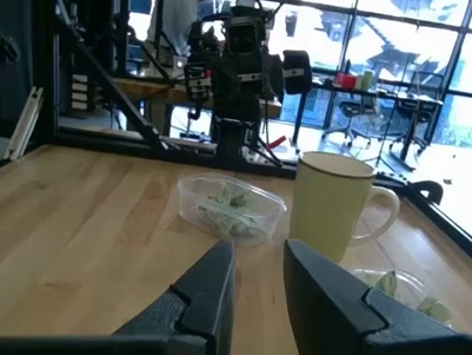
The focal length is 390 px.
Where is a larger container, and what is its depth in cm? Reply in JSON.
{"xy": [232, 206], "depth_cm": 53.1}
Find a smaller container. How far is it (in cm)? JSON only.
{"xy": [401, 289], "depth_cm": 34.2}
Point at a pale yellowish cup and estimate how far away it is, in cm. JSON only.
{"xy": [334, 209], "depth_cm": 44.5}
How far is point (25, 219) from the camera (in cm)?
46.4
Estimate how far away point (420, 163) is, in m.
4.14
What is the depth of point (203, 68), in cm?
58.0
